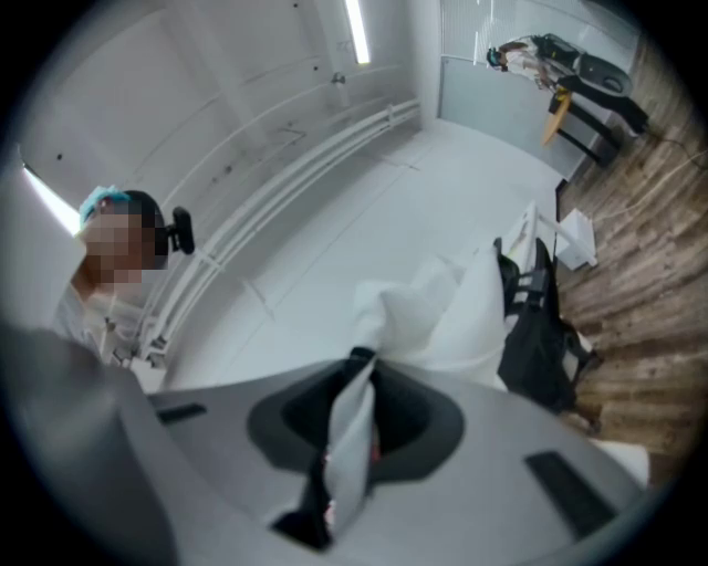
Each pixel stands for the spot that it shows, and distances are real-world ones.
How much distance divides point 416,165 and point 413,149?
0.479 metres

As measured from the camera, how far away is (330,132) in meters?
1.871

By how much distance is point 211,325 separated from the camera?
1.640 m

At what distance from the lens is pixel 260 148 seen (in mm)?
1816

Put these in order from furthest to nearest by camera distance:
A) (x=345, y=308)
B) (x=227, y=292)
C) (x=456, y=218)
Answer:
1. (x=227, y=292)
2. (x=456, y=218)
3. (x=345, y=308)

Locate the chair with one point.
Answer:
(537,332)

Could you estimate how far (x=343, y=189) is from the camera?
6.683ft

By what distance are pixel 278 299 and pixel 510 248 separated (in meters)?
2.088

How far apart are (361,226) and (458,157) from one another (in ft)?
6.322

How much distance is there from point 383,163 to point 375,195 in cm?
73.9

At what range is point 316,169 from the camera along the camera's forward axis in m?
1.639

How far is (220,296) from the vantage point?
177.2 cm

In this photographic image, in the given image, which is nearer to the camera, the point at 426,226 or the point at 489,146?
the point at 426,226

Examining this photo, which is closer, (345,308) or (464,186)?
(345,308)

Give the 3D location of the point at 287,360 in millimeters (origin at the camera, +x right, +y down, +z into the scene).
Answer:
(-635, 741, 1330)

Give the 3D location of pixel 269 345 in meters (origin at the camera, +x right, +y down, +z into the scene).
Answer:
(-0.845, 0.643, 1.411)

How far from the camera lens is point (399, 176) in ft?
6.411

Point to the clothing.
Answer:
(437, 315)

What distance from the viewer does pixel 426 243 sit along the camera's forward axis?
1.514 m
